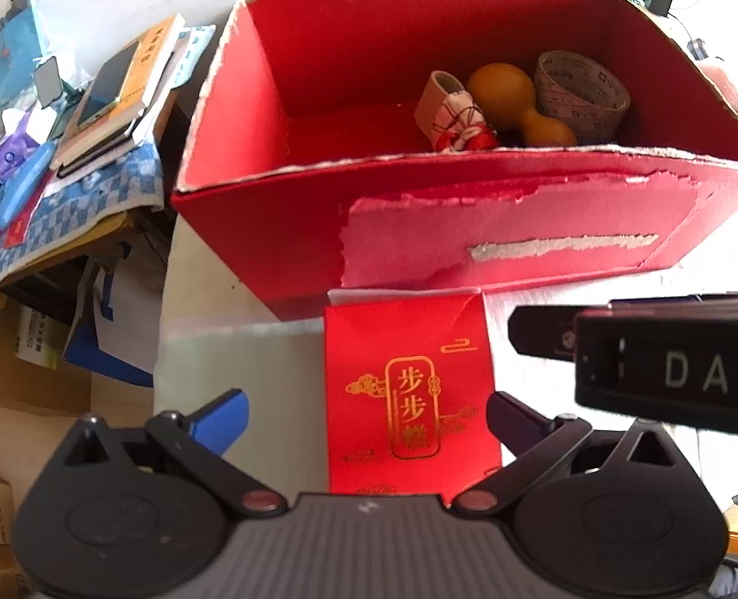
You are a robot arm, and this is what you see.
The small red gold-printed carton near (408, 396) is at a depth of 6 in.
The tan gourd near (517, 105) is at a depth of 9 in.
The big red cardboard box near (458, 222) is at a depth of 5 in.
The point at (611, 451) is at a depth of 3 in.
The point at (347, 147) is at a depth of 11 in.
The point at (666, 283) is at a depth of 8 in.
